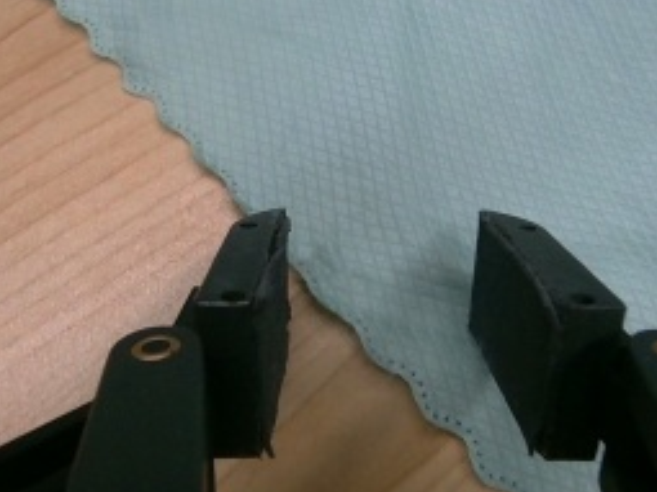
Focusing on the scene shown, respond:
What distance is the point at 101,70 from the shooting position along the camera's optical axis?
13.2 centimetres

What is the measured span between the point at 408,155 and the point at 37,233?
0.08m

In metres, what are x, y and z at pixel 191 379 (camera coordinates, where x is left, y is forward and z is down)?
(0.015, 0.062, 0.015)

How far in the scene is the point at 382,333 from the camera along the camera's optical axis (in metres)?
0.11

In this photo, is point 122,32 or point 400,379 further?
point 122,32

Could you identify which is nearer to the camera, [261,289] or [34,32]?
[261,289]

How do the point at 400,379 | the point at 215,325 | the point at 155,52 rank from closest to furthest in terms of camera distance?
the point at 215,325 → the point at 400,379 → the point at 155,52

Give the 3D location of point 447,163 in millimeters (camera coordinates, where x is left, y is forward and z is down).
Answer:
(-26, 124, -18)

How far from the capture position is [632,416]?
0.06 m

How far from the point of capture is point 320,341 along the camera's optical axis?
0.11 meters

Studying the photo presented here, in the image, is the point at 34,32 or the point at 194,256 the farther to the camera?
the point at 34,32

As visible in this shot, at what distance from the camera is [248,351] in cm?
7.1

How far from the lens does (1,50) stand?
0.441ft

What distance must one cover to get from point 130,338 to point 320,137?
0.233ft

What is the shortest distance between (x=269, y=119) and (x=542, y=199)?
2.49 inches

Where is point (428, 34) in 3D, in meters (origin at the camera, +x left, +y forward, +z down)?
(-0.025, 0.137, -0.052)

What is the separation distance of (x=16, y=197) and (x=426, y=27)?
4.08 inches

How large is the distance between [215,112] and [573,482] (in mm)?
105

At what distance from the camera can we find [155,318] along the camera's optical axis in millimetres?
111

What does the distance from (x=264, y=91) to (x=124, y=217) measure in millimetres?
43

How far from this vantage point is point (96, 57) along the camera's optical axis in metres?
0.13

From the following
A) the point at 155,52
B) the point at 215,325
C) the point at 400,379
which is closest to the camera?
the point at 215,325

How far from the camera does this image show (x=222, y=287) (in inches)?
2.87
